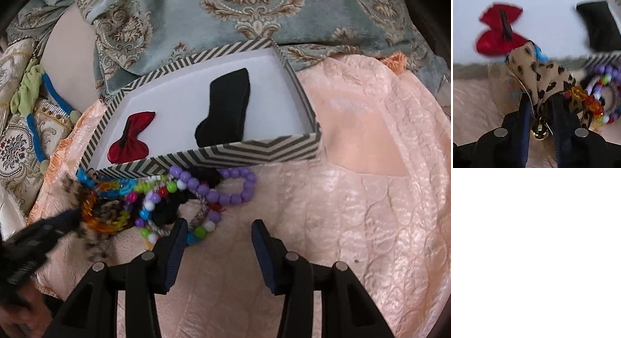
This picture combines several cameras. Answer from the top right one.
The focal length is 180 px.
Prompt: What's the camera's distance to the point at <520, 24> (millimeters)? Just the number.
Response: 252

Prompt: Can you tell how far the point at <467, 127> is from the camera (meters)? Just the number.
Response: 0.165

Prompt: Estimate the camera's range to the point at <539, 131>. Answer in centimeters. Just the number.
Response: 11.5

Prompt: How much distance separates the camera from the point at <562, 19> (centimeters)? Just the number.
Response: 27.6

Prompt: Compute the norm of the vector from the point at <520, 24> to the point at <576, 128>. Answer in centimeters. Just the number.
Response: 20.5

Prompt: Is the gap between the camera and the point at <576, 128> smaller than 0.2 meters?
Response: Yep

